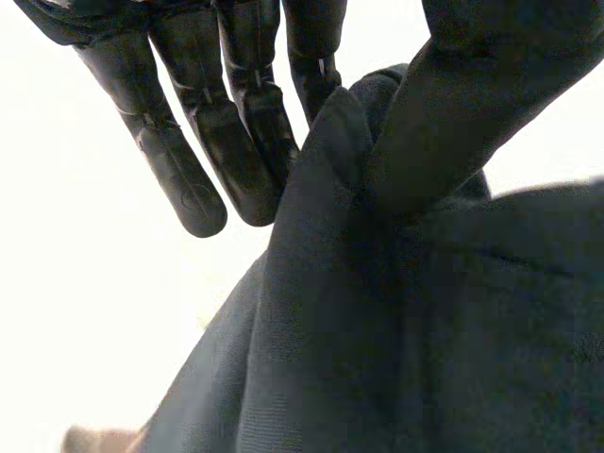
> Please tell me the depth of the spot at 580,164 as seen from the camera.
0.559 meters
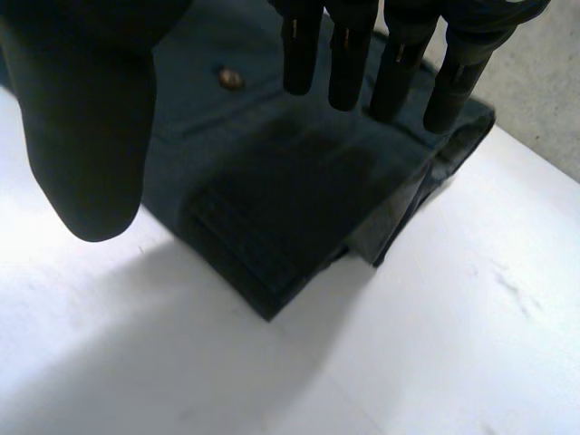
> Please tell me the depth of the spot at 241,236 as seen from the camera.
0.175 meters
